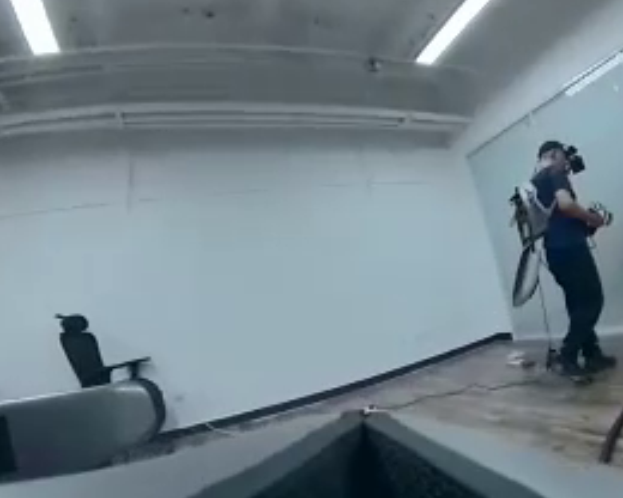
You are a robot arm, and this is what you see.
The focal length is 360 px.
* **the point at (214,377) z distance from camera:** 3.09m
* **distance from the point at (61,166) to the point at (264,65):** 2.27m
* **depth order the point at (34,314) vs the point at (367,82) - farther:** The point at (367,82)
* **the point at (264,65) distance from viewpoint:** 3.63m
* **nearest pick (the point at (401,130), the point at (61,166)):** The point at (61,166)
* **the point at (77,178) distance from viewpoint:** 3.18m
